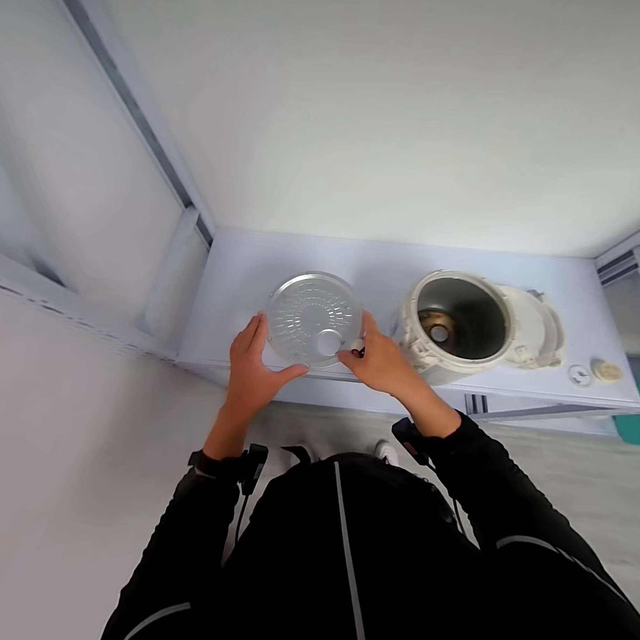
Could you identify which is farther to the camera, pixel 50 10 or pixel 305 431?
pixel 305 431

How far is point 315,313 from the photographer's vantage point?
508 millimetres

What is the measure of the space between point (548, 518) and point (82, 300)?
71.8 centimetres

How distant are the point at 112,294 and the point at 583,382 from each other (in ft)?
3.380

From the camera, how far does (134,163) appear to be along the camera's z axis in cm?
52.3

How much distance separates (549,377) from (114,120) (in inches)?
51.70

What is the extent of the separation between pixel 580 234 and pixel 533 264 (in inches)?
5.35

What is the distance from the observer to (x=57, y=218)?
37.8 centimetres

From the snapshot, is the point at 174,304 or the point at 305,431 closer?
the point at 174,304

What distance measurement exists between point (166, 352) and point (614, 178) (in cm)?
120.2

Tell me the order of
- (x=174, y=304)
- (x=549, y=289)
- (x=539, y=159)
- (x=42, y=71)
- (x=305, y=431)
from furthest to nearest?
(x=305, y=431) → (x=549, y=289) → (x=539, y=159) → (x=174, y=304) → (x=42, y=71)

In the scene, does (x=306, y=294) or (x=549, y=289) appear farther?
(x=549, y=289)

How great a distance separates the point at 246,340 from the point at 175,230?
0.394 metres

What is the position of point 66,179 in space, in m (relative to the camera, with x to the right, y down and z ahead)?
(-0.372, -0.206, 0.395)

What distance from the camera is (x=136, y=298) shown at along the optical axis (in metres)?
0.557

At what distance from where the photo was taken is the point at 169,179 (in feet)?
2.060

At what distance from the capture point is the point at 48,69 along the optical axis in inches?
14.08

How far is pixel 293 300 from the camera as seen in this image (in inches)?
20.18

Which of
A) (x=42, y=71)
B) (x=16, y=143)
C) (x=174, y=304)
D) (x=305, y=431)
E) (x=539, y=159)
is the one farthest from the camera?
(x=305, y=431)

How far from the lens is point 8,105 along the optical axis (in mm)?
311

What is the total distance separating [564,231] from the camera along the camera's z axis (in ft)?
2.680

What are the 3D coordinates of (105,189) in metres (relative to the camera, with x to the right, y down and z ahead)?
(-0.373, -0.228, 0.469)

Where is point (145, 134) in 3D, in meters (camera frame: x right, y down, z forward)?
(-0.351, -0.373, 0.540)
